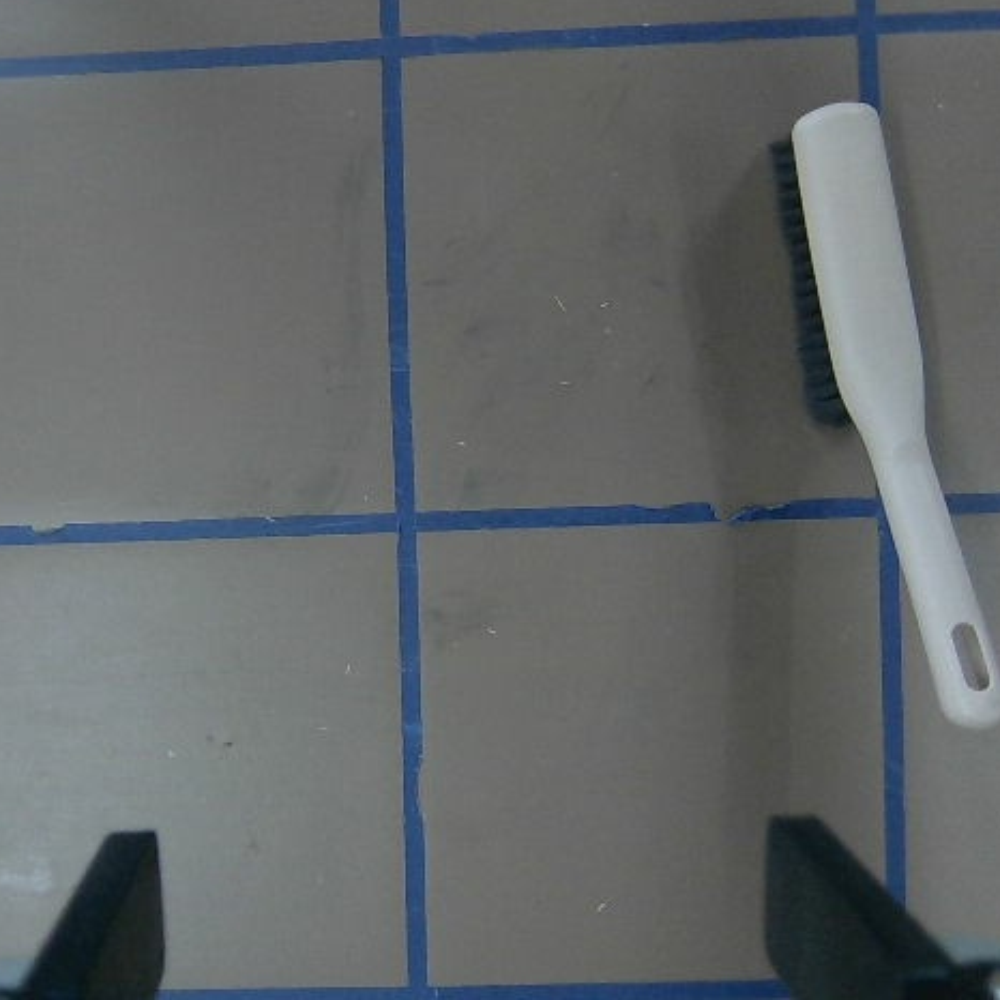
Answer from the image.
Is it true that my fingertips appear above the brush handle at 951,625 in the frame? No
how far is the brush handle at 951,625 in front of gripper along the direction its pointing Approx. 0.25 m
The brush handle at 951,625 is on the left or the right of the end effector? Right
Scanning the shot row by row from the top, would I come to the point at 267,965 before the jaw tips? No
